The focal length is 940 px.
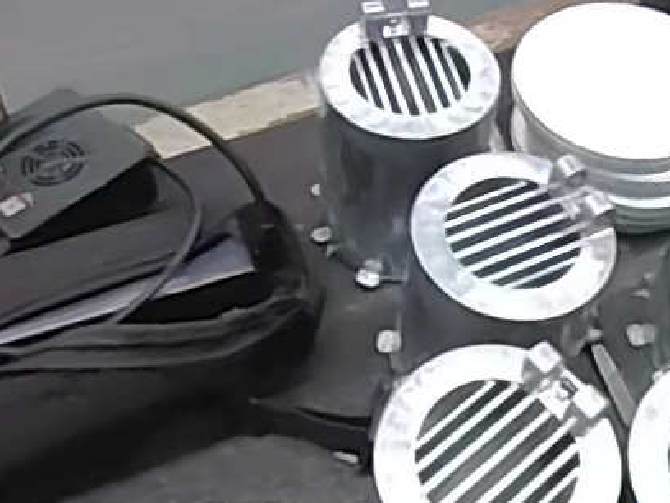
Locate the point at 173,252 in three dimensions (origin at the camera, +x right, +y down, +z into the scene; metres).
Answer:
(-0.075, -0.001, 0.461)

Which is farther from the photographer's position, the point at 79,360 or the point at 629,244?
the point at 629,244

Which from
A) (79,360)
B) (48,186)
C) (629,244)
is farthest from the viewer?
(629,244)

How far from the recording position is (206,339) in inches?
15.50

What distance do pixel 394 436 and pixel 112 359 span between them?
0.116m

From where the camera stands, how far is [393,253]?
20.14 inches

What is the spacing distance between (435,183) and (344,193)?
7.5cm

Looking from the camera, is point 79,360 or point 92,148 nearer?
point 79,360

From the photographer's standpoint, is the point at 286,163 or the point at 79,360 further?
the point at 286,163

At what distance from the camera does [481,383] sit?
36.7 cm

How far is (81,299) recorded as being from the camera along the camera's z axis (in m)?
0.450

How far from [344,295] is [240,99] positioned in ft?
0.514

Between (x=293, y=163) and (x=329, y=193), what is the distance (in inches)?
3.19

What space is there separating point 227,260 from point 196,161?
4.82 inches

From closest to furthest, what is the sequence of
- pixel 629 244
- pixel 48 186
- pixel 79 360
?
1. pixel 79 360
2. pixel 48 186
3. pixel 629 244

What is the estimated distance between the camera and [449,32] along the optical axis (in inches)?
18.65

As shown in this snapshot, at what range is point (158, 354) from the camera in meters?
0.390

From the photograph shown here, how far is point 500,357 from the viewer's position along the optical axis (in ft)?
1.221

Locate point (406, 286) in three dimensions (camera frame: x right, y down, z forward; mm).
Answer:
(39, 18, 509)

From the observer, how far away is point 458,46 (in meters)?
0.470

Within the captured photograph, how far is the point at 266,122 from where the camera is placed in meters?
0.593

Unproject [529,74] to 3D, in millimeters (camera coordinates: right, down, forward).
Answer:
(112, -102, 530)

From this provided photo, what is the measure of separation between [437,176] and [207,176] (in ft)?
0.635
